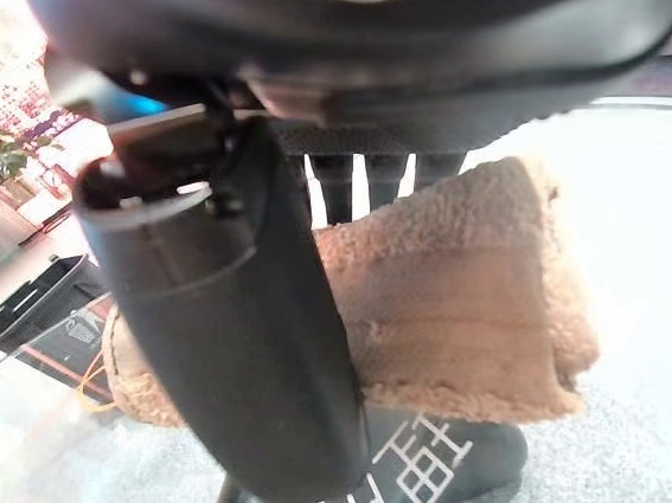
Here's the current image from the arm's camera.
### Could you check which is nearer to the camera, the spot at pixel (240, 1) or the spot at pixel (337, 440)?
the spot at pixel (240, 1)

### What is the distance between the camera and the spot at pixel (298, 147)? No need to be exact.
8 cm

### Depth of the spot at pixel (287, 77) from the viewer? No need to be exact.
5 cm

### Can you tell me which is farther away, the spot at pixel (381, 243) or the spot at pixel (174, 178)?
the spot at pixel (381, 243)

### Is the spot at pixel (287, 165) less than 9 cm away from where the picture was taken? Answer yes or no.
yes

